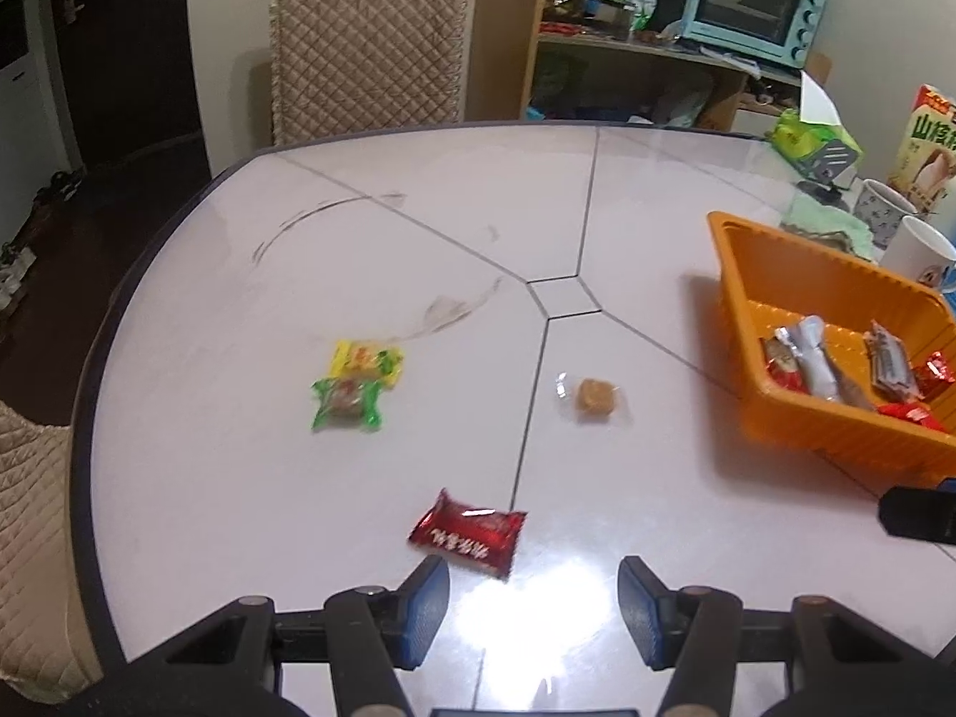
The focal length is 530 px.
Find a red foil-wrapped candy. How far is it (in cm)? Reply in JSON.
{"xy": [476, 534], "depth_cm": 25.9}
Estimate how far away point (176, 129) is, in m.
1.908
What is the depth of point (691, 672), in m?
0.071
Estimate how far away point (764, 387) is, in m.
0.272
